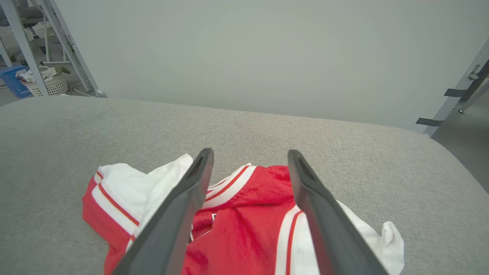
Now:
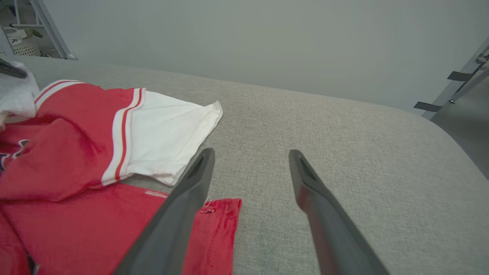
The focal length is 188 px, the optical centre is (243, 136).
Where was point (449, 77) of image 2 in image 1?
[445, 94]
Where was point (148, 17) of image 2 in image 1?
[168, 58]
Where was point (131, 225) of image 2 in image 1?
hidden
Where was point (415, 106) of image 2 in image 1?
[416, 122]
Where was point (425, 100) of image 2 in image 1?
[426, 116]
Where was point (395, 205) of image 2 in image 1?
[390, 217]
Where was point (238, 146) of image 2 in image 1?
hidden
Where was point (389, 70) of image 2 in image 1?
[387, 91]
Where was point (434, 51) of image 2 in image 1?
[427, 72]
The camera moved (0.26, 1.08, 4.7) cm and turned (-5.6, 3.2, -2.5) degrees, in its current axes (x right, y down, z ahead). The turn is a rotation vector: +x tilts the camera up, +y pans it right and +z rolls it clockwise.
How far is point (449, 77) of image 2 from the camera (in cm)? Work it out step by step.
Match in image 1: (445, 94)
Lens distortion: too large to triangulate
Depth by eye ≈ 43.0 cm
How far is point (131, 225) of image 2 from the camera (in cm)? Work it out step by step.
Match in image 1: hidden, so can't triangulate
Depth by eye ≈ 14.6 cm
